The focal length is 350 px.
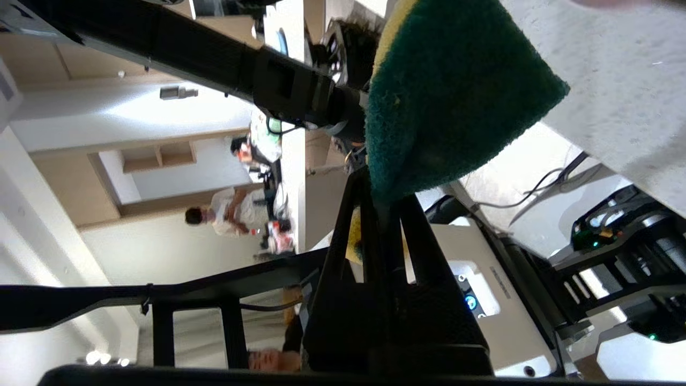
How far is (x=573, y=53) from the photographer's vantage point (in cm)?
25.4

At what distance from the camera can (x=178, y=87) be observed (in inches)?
122.67

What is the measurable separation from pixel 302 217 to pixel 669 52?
1498 mm

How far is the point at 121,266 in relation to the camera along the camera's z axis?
3.471 metres

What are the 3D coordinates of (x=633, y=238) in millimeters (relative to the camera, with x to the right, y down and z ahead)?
(689, 107, 807)

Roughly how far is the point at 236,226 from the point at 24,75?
2080 millimetres

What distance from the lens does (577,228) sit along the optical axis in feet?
3.070

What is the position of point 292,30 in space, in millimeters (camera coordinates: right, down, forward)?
(-178, -559, 1174)

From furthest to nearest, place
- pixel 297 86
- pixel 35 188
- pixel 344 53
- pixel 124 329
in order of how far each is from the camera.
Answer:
pixel 124 329 > pixel 35 188 > pixel 344 53 > pixel 297 86

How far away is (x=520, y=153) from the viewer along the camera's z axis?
1.152 meters

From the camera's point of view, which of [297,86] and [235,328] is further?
[297,86]

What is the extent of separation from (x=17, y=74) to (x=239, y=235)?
2.196 meters

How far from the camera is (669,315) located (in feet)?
2.724

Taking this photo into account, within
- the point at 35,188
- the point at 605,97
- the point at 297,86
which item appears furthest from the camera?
the point at 35,188

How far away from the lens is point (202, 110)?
325.9 cm

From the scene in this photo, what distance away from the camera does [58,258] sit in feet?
10.125

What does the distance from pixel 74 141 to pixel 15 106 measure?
423 mm

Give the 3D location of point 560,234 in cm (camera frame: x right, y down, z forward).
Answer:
(62.5, 11.9, 98.6)

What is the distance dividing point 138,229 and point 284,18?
116.75 inches

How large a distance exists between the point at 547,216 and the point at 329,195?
0.944m

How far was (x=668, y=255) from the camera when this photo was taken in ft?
2.485

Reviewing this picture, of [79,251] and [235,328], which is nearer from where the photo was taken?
[235,328]
